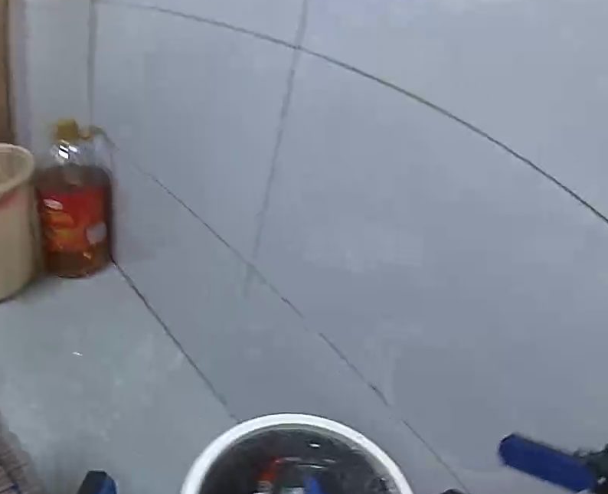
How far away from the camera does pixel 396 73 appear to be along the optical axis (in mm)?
398

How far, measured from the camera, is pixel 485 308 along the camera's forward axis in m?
0.385

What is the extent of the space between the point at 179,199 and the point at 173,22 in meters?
0.288

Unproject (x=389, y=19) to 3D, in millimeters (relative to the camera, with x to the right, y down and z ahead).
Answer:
(84, -207, 386)

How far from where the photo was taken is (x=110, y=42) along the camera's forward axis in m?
0.793

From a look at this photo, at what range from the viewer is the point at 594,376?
0.313 metres

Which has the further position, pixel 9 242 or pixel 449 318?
pixel 9 242

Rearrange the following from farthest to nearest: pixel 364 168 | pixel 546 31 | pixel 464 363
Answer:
pixel 364 168 → pixel 464 363 → pixel 546 31

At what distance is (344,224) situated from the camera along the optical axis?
492 mm

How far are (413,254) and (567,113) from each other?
19.9 cm

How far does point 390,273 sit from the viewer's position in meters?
0.460

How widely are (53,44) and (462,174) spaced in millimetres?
824

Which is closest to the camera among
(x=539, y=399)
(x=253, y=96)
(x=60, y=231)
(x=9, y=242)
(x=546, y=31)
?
(x=546, y=31)

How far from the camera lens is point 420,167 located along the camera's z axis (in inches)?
15.99

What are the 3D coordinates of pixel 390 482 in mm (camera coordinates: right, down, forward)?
(103, 245, 456)

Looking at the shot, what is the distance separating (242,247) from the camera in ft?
2.108

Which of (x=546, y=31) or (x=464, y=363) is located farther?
(x=464, y=363)

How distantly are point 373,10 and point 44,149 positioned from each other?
0.786m

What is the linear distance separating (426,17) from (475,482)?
43.5cm

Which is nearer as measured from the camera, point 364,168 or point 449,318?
point 449,318

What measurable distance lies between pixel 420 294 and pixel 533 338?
0.391 feet

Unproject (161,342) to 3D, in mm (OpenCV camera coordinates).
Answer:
(-280, 185, 880)

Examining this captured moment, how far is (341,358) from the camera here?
54.1 centimetres
